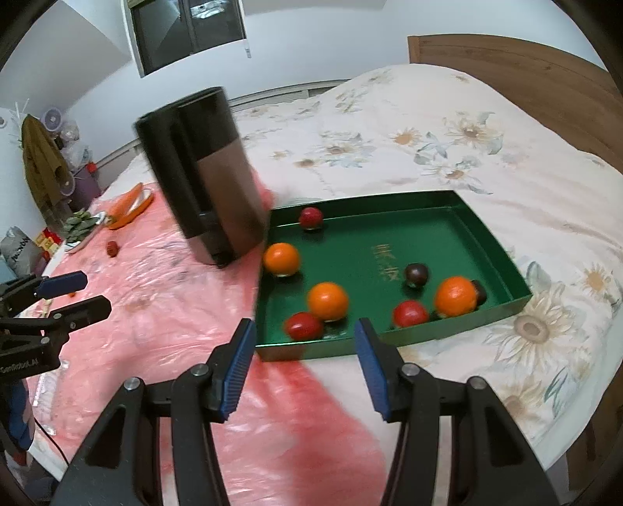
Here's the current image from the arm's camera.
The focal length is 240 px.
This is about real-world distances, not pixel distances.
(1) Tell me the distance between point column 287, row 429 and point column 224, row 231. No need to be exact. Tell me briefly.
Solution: Best guess: 25cm.
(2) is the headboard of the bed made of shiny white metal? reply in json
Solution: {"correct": false, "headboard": "brown and wood-looking, not shiny white metal"}
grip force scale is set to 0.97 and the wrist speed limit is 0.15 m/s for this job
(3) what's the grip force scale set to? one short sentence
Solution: the grip force scale is set to 0.97.
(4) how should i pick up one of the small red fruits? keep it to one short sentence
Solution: close the fingers gently around its sides so you don't squash it.
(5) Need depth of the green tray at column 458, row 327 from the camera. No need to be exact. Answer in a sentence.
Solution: That's 19cm.
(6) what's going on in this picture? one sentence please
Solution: a black gripper with blue pads is reaching toward a bed with a floral cover, where a tray of small round fruit sits beside a tall dark container and a sheet of pink plastic.
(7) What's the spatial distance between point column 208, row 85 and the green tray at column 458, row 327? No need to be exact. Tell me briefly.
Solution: Close to 214cm.
